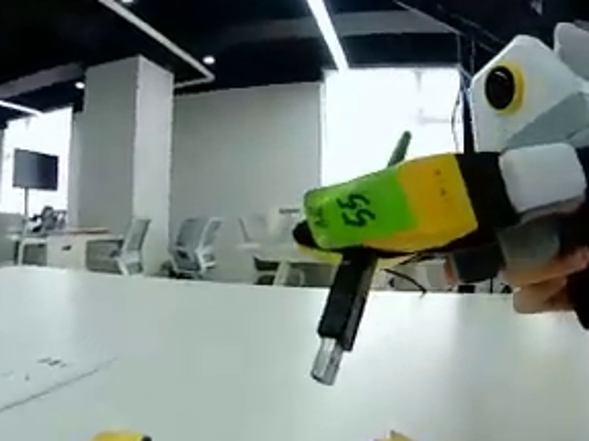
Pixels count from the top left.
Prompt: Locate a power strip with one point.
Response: There isn't a power strip in this view.

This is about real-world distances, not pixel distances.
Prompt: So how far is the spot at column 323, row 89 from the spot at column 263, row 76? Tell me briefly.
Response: 0.77 metres or so.

